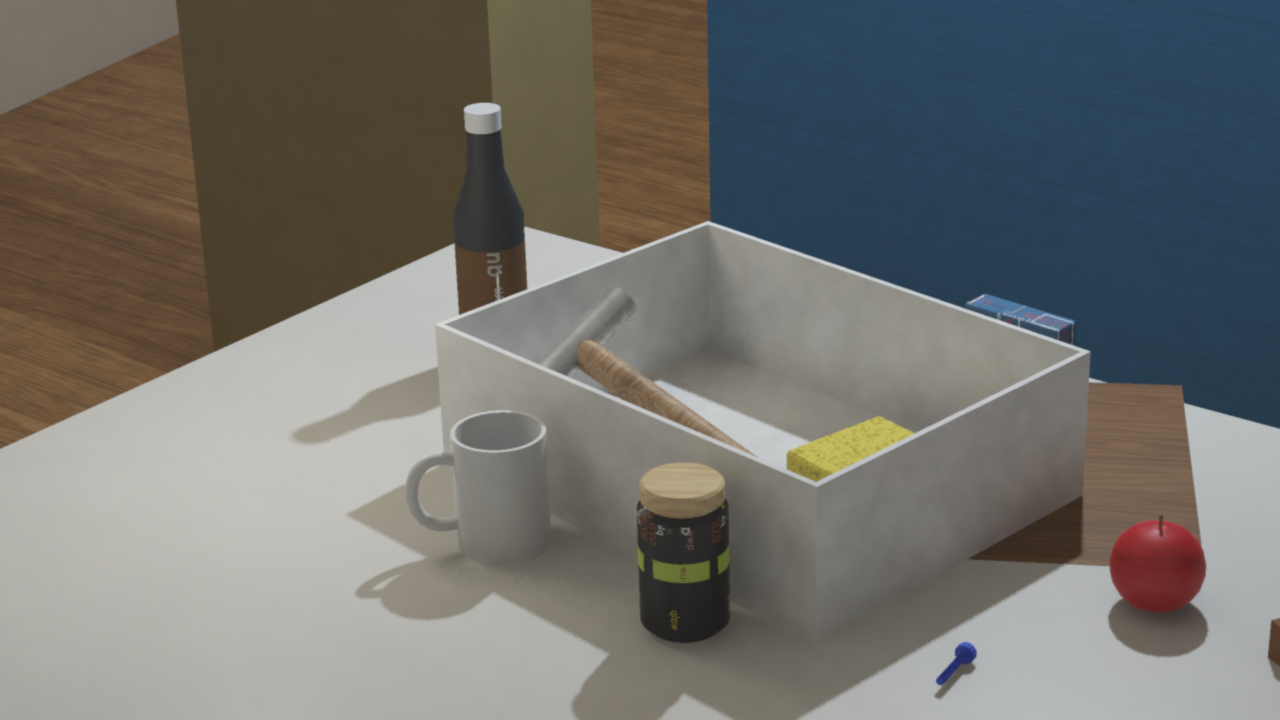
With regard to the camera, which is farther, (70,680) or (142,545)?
(142,545)

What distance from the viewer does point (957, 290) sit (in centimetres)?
254.6

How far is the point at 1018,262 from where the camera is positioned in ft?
8.15

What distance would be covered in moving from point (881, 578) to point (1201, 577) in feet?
0.72

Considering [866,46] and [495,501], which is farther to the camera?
[866,46]

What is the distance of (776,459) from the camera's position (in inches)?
75.36

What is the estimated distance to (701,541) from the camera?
64.29 inches

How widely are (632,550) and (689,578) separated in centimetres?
14.9

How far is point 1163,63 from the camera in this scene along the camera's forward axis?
230.4 cm

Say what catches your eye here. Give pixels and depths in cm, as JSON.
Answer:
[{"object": "bolt", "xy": [962, 656], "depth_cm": 162.5}, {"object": "mug", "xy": [493, 488], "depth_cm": 175.1}]

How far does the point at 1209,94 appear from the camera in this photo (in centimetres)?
228.5

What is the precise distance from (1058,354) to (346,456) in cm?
56.9

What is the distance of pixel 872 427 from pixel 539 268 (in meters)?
0.52

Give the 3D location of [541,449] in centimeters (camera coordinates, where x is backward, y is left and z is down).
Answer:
(-176.1, 7.1, 6.5)

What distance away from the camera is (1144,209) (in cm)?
237.1

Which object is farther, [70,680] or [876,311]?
[876,311]

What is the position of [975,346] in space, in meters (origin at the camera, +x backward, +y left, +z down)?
(-1.879, -0.260, -0.010)

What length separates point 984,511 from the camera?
5.786 ft
